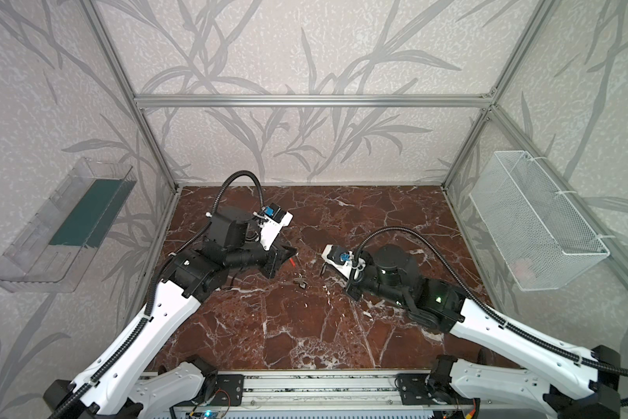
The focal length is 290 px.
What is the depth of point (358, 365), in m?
0.793
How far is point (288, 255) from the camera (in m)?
0.673
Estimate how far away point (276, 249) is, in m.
0.585
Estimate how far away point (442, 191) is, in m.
1.246
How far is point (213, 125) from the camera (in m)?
1.064
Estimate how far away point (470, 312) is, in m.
0.479
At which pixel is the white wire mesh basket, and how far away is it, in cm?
(542, 249), 78.2 cm
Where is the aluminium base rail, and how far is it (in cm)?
(366, 390), 76.0 cm
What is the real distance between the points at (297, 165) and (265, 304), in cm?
58.6
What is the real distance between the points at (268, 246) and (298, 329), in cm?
39.1
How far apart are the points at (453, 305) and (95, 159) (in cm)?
95.5
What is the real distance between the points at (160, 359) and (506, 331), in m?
0.824
